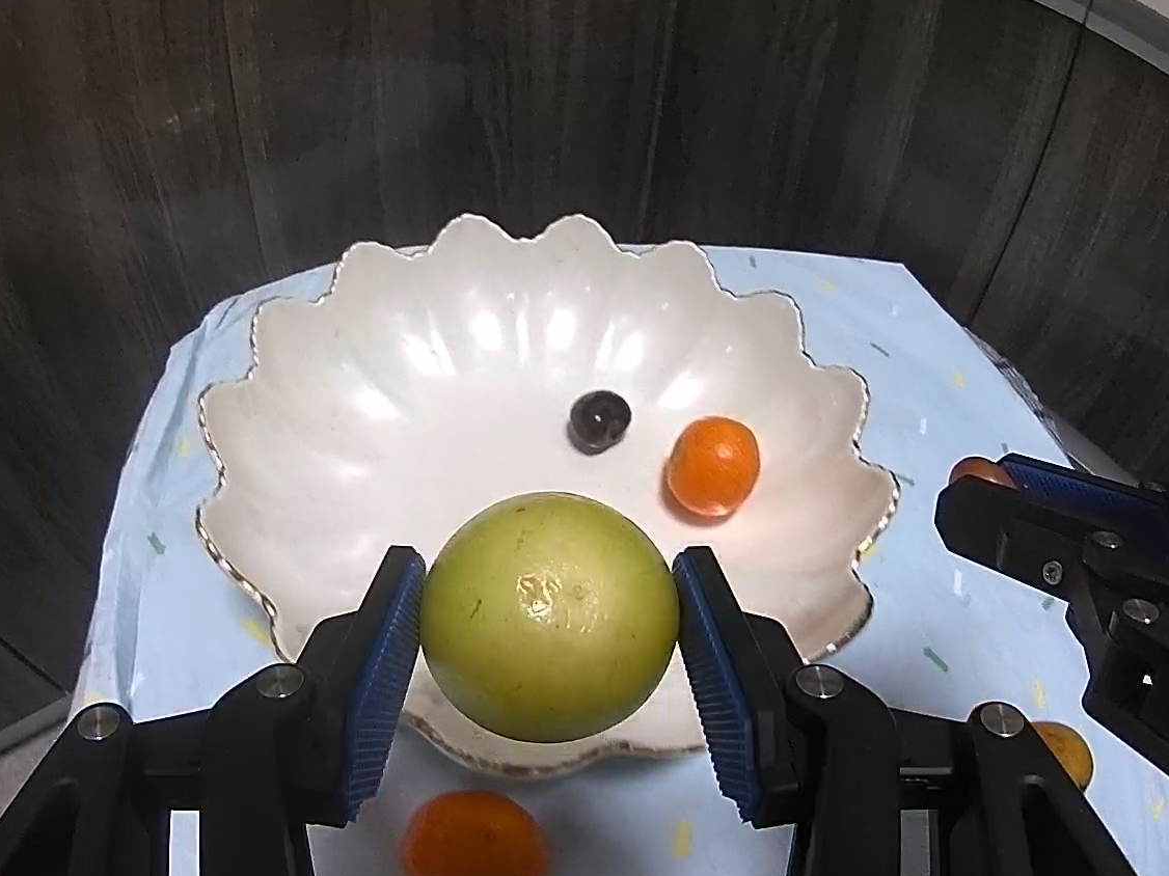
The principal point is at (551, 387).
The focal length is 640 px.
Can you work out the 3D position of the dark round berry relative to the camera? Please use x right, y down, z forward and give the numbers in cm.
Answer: (2.4, 1.0, 29.9)
